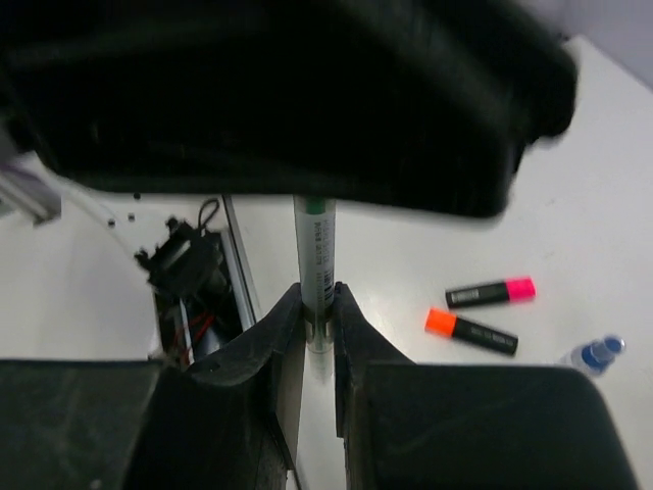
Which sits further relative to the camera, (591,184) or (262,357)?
(591,184)

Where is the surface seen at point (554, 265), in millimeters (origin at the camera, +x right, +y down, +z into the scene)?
(280, 30, 508)

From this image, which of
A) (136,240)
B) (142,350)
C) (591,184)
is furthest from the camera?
(591,184)

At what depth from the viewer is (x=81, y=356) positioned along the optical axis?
0.536 meters

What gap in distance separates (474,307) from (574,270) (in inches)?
5.42

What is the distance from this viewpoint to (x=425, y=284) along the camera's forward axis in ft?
1.707

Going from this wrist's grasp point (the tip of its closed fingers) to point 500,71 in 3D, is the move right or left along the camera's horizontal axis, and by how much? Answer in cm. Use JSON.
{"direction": "right", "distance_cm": 3.1}

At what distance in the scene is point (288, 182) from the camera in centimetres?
6.7

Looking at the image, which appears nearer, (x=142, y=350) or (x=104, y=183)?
(x=104, y=183)

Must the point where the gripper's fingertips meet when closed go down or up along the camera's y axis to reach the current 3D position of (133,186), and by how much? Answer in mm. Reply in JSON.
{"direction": "up", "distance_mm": 30}

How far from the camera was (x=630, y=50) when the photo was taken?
0.652 metres

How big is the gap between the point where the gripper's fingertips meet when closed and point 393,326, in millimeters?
367

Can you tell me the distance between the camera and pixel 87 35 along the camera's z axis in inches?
2.58

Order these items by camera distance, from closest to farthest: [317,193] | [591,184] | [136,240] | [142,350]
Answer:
[317,193]
[136,240]
[142,350]
[591,184]

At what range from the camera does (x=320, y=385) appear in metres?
0.472

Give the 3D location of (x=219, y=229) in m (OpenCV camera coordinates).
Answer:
(-0.177, -0.020, 0.612)

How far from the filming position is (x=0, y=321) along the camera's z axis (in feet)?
1.919

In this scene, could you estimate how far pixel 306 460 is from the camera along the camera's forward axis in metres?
0.433

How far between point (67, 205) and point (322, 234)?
2.468ft

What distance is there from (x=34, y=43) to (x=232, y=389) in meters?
0.068

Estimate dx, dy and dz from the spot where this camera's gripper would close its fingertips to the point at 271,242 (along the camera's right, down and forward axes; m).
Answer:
(-0.088, -0.019, 0.439)

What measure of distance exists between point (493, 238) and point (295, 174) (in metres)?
0.523

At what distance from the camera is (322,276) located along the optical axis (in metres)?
0.113

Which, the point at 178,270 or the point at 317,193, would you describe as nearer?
the point at 317,193

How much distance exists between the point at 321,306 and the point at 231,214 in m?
0.531

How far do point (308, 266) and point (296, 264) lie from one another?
45.7 cm

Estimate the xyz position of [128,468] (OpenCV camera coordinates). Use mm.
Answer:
(-16, 18, 31)
